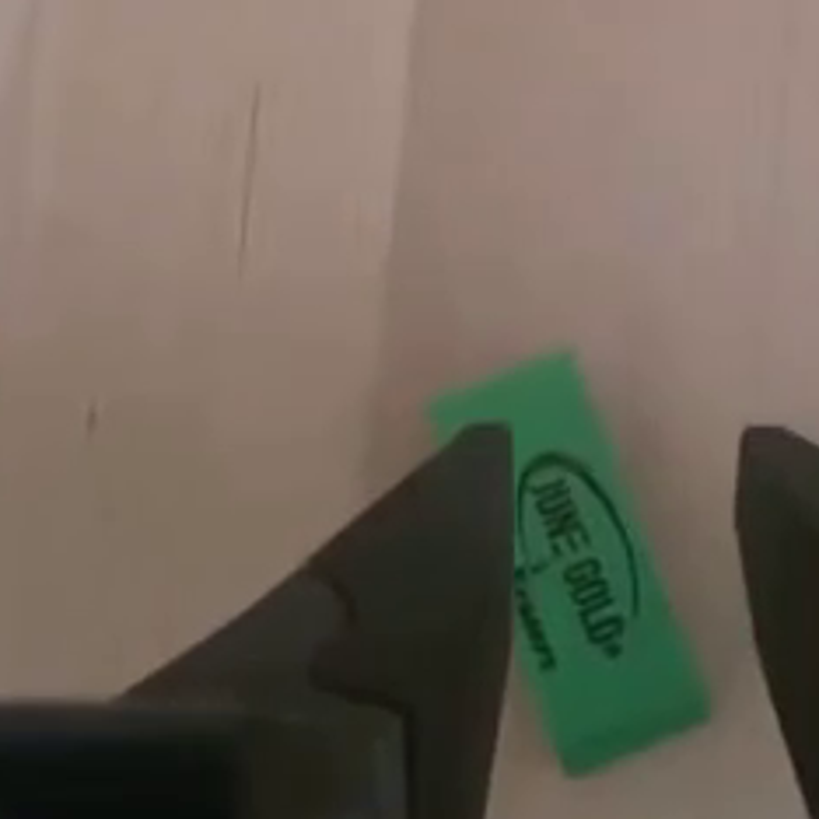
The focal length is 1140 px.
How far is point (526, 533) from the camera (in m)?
0.13
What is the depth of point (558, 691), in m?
0.13
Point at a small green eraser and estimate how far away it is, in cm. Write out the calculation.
Position in the image: (603, 652)
Edges: (497, 377), (640, 746)
Span in pixels = √((640 − 497)² + (746 − 377)²) = 396 px
Real span ≈ 4.6 cm
Distance = focal length × real span / span in pixels = 1140 × 4.6 / 396 = 13.2 cm
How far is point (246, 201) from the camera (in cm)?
13.9
